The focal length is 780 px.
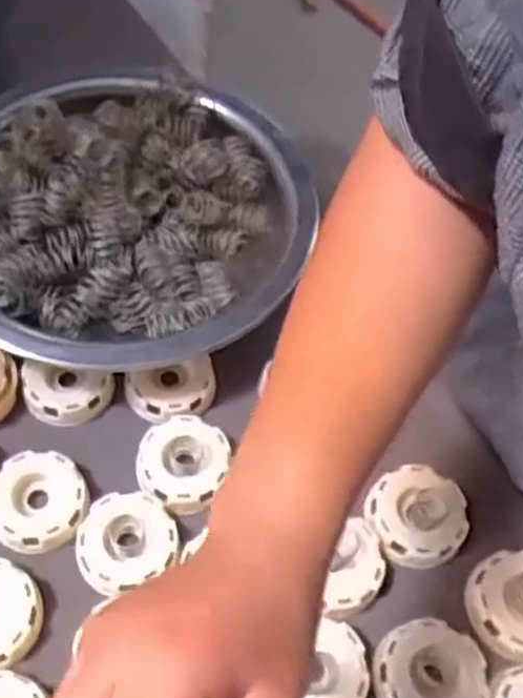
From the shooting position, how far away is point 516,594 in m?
0.52

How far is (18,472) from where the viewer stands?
52.8 centimetres

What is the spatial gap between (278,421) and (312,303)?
0.05 metres

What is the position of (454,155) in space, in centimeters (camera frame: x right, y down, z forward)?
(7.1, -7.2, 29.2)

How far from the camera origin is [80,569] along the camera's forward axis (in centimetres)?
50.3

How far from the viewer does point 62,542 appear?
520 mm

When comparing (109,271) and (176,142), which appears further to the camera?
(176,142)

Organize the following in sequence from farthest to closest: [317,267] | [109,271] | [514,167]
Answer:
[109,271], [317,267], [514,167]

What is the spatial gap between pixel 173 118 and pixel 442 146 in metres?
0.42

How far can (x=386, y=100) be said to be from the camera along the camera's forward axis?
32.0 centimetres

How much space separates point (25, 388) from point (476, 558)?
0.34 metres

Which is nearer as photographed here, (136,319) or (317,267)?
(317,267)

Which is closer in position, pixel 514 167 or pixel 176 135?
pixel 514 167

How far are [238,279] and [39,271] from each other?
16.0 centimetres

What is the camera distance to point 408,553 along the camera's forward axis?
0.53m

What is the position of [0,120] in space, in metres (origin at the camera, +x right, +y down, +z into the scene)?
(-0.215, -0.188, 0.623)

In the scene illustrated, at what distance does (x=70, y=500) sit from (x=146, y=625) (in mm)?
304

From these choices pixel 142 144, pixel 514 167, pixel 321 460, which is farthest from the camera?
pixel 142 144

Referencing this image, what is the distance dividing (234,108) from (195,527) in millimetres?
375

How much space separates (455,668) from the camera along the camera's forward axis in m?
0.48

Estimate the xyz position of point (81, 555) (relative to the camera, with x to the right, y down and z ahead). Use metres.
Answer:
(-0.117, 0.134, 0.502)

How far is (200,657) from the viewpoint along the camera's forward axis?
0.23 m

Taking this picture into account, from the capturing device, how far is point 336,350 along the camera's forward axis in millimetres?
315
